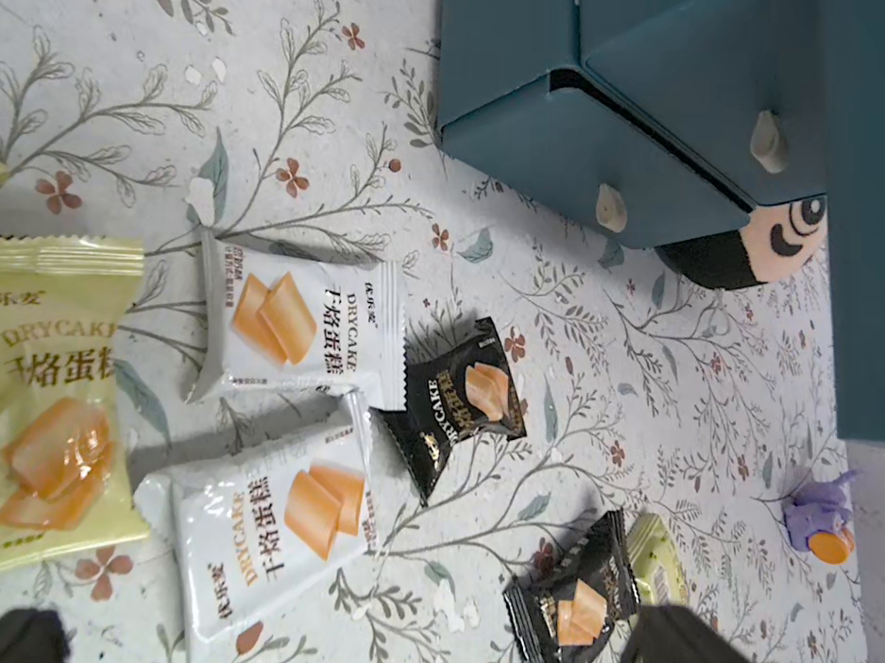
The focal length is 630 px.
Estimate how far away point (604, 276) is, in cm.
37.7
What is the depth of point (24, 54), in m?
0.187
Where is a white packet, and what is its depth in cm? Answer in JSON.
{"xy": [278, 526], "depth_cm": 20.0}
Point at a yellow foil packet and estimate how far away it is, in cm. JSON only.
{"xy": [29, 417], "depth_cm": 14.7}
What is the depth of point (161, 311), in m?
0.202
